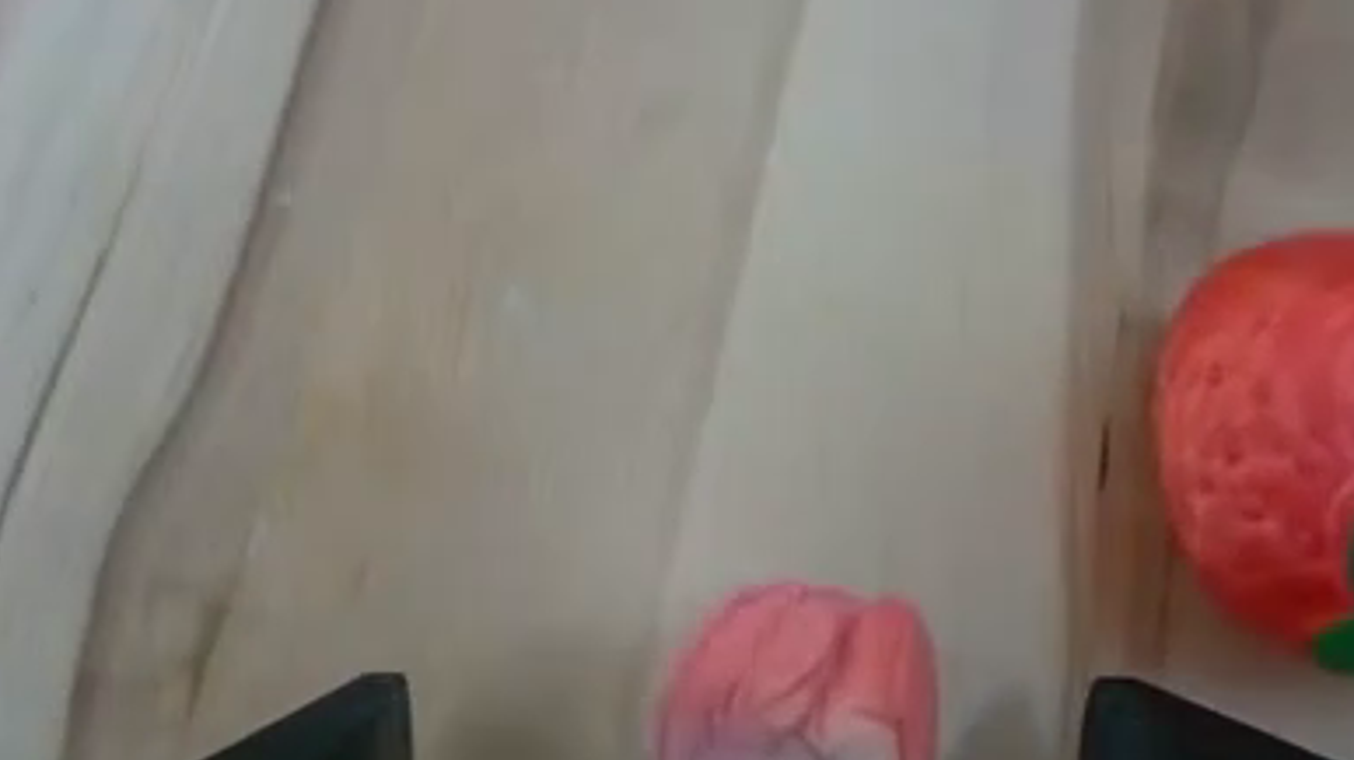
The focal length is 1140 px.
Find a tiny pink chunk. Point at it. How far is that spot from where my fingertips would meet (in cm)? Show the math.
Where the fingertips would meet: at (754, 725), depth ≈ 11.0 cm
Tiny pink chunk: at (799, 695), depth ≈ 9.9 cm
Forward = object depth - fingertip depth = 9.9 - 11.0 = -1.1 cm
Right of the fingertips ≈ 0.3 cm
Down from the fingertips ≈ -0.4 cm
Straight-line distance = √(forward² + right² + down²) = √((-1.1)² + 0.3² + (-0.4)²) = 1.2 cm
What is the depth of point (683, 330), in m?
0.126
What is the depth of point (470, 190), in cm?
12.8
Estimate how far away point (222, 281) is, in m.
0.123
